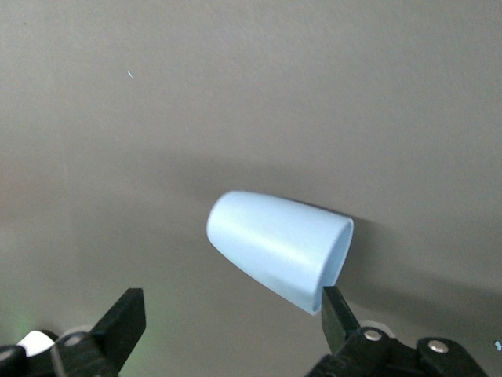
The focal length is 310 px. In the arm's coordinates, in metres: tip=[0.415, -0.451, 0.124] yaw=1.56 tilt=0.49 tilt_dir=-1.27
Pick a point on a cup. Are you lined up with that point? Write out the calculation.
Cup: pixel (275, 247)
Going straight down, the gripper lands at: (274, 264)
Offset right in the picture ~ 0.000 m
Offset up in the picture ~ 0.011 m
Picture right, in the arm's axes = (cos(yaw), sin(yaw)) = (cos(1.56), sin(1.56)) = (0.011, 1.000)
Picture up, in the arm's axes = (-sin(yaw), cos(yaw)) = (-1.000, 0.011)
Move = offset right * picture right + offset up * picture up = 0.000 * (0.011, 1.000) + 0.011 * (-1.000, 0.011) = (-0.011, 0.000) m
New position = tip + move = (0.415, -0.451) + (-0.011, 0.000) = (0.404, -0.451) m
Distance to move = sqrt((-0.011)**2 + 0.000**2) = 0.011 m
Lined up (within 0.02 m)? 0.011 < 0.02, so yes
